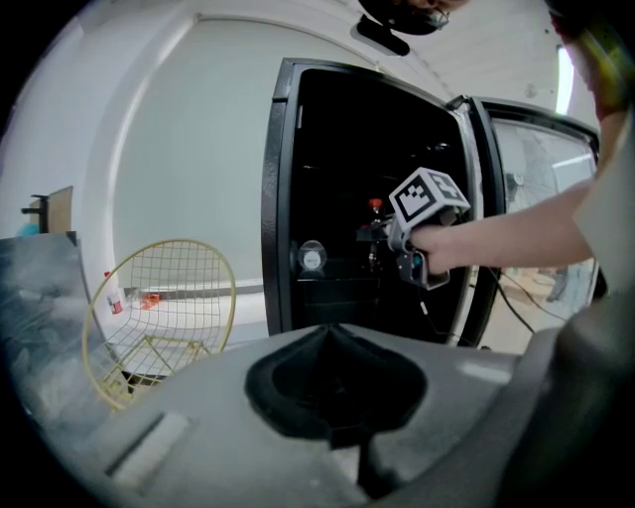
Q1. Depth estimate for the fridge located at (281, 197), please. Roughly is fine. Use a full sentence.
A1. The range from the camera to the fridge located at (281, 197) is 167 mm.

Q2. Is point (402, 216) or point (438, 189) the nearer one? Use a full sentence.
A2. Between point (402, 216) and point (438, 189), the one more in the foreground is point (438, 189).

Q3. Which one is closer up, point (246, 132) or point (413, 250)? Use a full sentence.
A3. Of point (246, 132) and point (413, 250), the shallower in depth is point (413, 250).

